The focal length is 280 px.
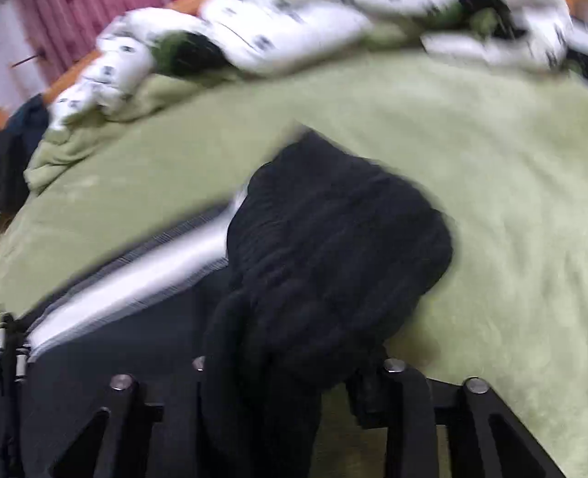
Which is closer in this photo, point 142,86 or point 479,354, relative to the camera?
point 479,354

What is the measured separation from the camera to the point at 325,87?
15.18 inches

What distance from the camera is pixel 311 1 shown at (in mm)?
402

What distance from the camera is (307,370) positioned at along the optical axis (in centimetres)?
8.7

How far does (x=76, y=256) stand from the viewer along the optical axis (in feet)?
0.970

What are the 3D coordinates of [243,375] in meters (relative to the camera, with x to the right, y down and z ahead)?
(-0.017, 0.045, 0.084)

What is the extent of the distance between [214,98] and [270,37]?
161 mm

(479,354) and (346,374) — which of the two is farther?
(479,354)

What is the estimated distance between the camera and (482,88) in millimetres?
291

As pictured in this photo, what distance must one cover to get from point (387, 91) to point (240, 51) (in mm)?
294

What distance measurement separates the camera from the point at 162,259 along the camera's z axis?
209 mm

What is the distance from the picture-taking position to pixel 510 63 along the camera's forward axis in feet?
1.000

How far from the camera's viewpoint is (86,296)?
21.2 cm

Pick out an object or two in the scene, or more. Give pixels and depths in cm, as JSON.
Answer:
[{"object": "striped leg", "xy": [134, 275], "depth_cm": 20.9}, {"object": "ribbed black waistband", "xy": [335, 239], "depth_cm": 10.3}]

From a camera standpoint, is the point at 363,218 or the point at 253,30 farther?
the point at 253,30

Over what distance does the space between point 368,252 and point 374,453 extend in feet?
0.340

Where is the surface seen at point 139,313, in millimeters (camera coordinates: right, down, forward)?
(-117, 56, 185)

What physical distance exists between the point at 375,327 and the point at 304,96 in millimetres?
375
